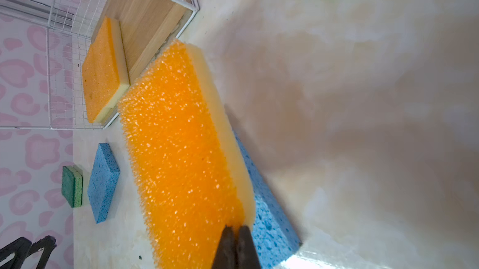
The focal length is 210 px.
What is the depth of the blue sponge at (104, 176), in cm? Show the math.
True size ≈ 12.8 cm
Edges: (94, 217), (111, 150)
Size in pixels = √((111 - 94)² + (217 - 150)²) = 69 px
Depth = focal length × true size / size in pixels = 210 × 12.8 / 69 = 39.0 cm
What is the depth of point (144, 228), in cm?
29.9
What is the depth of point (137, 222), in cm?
31.4
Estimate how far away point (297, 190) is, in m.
0.149
